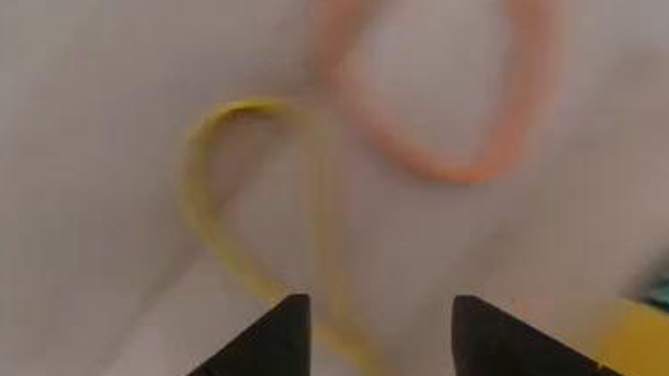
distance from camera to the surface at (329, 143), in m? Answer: around 0.117 metres
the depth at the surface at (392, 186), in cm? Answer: around 12.0 centimetres
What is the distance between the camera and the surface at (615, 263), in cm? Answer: around 12.9 centimetres
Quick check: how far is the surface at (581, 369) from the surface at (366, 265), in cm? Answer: around 5.6 centimetres
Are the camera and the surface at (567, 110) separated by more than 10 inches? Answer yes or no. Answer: no
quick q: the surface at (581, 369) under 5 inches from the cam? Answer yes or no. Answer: yes
